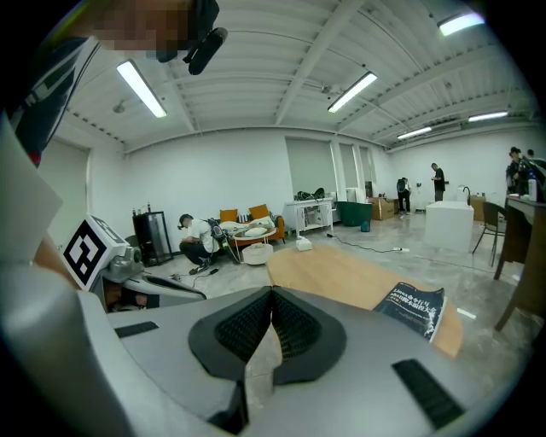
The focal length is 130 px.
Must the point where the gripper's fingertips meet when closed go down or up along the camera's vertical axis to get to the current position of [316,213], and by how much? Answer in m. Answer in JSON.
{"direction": "up", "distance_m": 0.227}

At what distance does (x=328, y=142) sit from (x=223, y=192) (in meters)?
3.33

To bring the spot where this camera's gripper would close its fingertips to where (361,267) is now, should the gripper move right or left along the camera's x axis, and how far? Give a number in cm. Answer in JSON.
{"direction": "right", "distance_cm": 44.2}

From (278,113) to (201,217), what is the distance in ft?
9.14

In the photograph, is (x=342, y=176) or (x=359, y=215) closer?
(x=359, y=215)

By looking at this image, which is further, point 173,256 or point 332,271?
point 173,256

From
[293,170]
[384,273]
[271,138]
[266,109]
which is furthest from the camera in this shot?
[293,170]

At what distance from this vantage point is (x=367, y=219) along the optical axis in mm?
2887

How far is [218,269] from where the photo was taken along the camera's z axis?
1686 mm

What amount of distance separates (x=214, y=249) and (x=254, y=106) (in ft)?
9.15

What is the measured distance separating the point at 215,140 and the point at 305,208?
102.21 inches

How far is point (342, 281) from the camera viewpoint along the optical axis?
486 mm

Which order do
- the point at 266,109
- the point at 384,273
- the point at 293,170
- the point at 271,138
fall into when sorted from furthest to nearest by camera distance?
the point at 293,170, the point at 271,138, the point at 266,109, the point at 384,273

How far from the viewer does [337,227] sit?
10.345ft

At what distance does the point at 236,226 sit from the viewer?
2.41 metres

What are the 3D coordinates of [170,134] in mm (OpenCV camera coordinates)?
(-2257, -1900, 2040)

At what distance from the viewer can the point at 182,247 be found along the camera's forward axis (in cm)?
155.5

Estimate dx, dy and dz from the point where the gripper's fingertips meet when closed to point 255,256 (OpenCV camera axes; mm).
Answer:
(-229, 404, 1529)

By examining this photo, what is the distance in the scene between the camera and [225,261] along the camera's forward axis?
1942mm

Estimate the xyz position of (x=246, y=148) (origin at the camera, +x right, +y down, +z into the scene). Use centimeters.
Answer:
(-62.5, -166.8, 266.9)

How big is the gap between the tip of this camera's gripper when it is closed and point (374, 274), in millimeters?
616

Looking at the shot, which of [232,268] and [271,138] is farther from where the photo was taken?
[271,138]

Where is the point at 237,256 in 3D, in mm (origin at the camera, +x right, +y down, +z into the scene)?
(-565, 551, 1946)

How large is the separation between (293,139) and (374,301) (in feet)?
12.15

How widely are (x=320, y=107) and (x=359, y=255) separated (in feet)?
10.14

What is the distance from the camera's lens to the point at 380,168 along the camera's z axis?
12.549 feet

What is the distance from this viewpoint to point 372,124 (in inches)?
106.37
